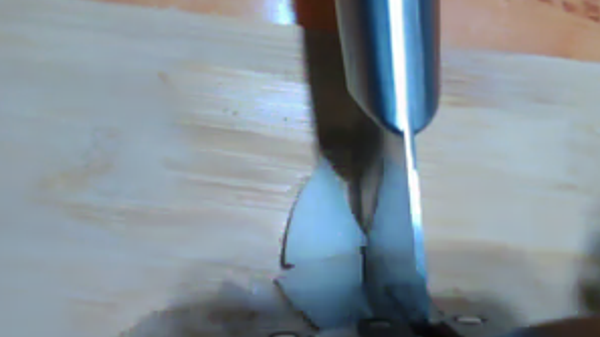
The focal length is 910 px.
Prompt: What's the camera's distance to pixel (457, 81) in centimetres?
Response: Roughly 29.8 centimetres from the viewpoint.

Prompt: What's the 3D distance pixel (457, 81) to pixel (524, 51) in centimetres?
Response: ~2.6 centimetres

Prompt: From pixel (439, 152), how far is pixel (328, 124) in centimetres?
Response: About 4.3 centimetres apart.

Prompt: From this vantage point, how far off is pixel (483, 107) in centimetres?
Response: 29.8 centimetres, roughly.

Prompt: Pixel (328, 124) is how far from the camera in centimetres?
Response: About 27.7 centimetres from the camera.

Prompt: Is pixel (439, 152) less than 20 centimetres from the camera?
Response: Nope.

